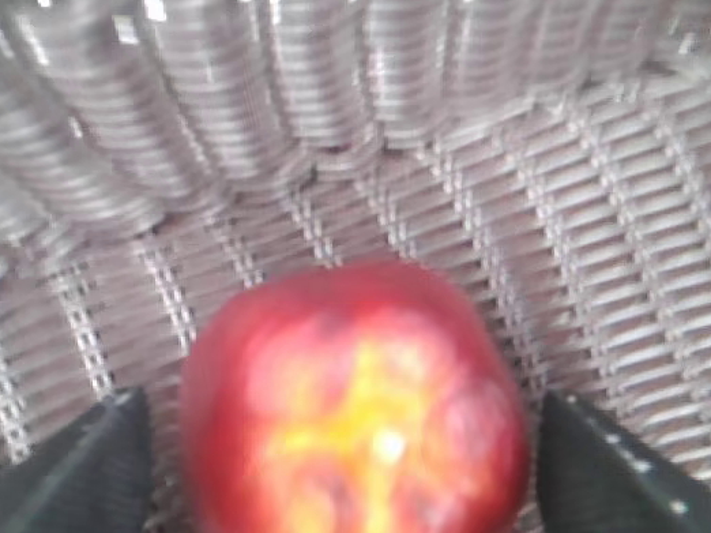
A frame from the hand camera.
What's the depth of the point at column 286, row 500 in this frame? Approximately 96 millimetres.
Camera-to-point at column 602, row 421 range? The camera is 104 millimetres from the point at column 602, row 421.
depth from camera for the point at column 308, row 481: 95 millimetres, roughly.
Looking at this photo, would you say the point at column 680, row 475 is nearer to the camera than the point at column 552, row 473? Yes.
